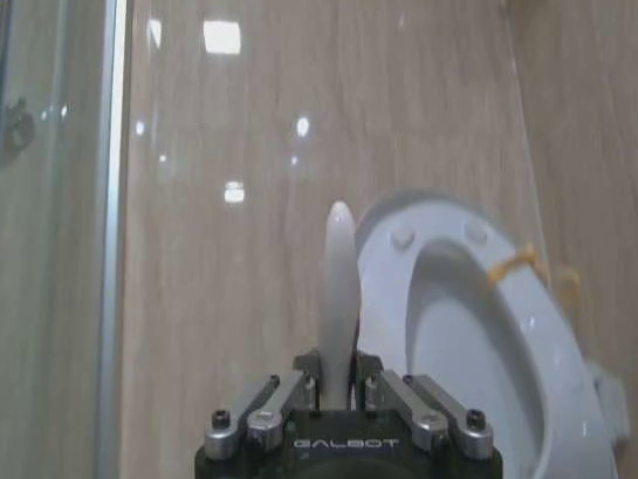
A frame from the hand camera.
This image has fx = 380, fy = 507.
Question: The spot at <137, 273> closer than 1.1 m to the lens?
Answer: yes

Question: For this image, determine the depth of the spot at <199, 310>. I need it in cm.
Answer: roughly 82.6 cm

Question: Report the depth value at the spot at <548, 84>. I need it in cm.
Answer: roughly 104.7 cm

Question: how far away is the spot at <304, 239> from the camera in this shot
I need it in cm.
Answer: roughly 91.5 cm

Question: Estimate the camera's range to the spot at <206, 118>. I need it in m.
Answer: roughly 0.940 m

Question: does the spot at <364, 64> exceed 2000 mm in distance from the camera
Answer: no

